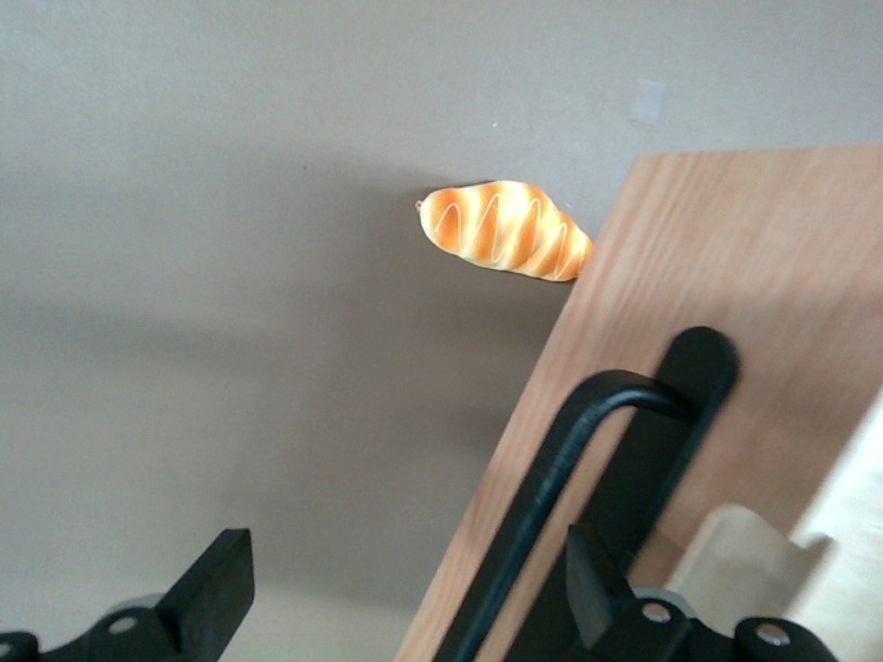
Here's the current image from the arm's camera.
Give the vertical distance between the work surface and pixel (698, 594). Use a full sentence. Pixel (698, 594) is 28.9 centimetres above the work surface.
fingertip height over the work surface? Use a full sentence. To bring its tips level with the work surface, the hand must descend 25.0 centimetres.
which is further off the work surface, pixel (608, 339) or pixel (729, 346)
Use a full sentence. Of pixel (608, 339) and pixel (729, 346), pixel (729, 346) is higher.
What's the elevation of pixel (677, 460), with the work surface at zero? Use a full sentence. Relative to the work surface, the height of pixel (677, 460) is 26.6 centimetres.
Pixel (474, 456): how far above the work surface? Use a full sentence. Relative to the work surface, the height of pixel (474, 456) is 0.0 centimetres.
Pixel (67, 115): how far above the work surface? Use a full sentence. Pixel (67, 115) is 0.0 centimetres above the work surface.
